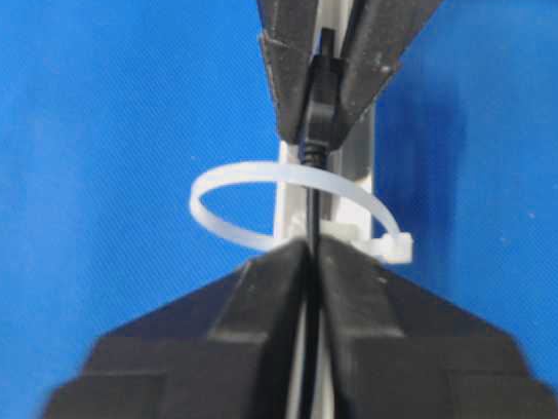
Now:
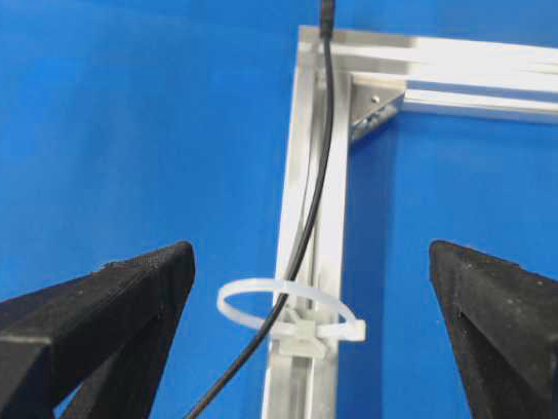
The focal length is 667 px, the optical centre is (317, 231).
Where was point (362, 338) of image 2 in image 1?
[409, 259]
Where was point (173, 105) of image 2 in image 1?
out of view
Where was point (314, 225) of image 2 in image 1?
hidden
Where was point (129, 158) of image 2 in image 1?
[79, 32]
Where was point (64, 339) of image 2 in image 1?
on the gripper
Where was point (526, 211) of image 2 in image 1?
out of view
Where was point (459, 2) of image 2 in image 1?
out of view
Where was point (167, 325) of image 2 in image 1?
on the gripper
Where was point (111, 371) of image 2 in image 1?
on the gripper
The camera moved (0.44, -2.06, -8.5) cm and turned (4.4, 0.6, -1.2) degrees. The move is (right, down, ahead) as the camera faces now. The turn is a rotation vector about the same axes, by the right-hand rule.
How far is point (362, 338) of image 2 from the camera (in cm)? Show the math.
In image 1: (409, 259)
Lens distortion: small
Corrected for the turn = (409, 259) rotated by (-4.4, -0.6, 1.2) degrees = (401, 312)
Disparity in x = 401 - 362 = 39 px
Pixels from centre = 401 - 317 = 84 px
Depth = (focal length * move right - pixels from centre * move ahead) / disparity = (667 * 0.44 - 84 * (-8.5)) / 39 = (293.48 - (-714)) / 39 = 1007.48 / 39 = 25.8 cm
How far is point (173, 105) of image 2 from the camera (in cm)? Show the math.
In image 1: out of view, so can't triangulate
Depth by eye ~ 36.2 cm
